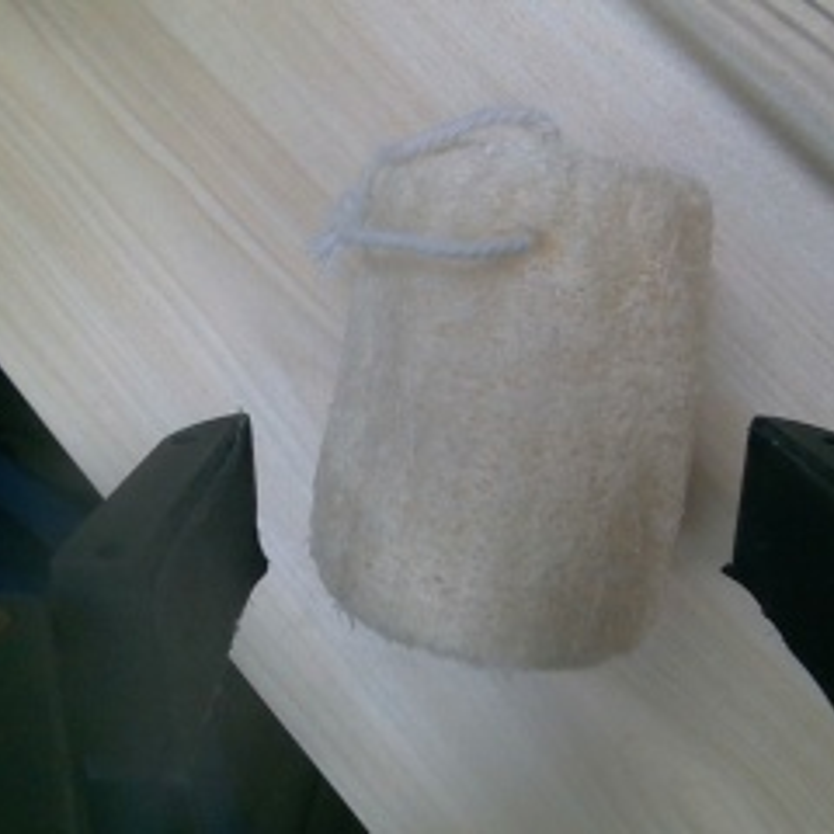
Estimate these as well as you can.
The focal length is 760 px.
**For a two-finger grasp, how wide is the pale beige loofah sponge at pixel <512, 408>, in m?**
0.058m

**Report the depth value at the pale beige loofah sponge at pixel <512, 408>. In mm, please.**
111mm

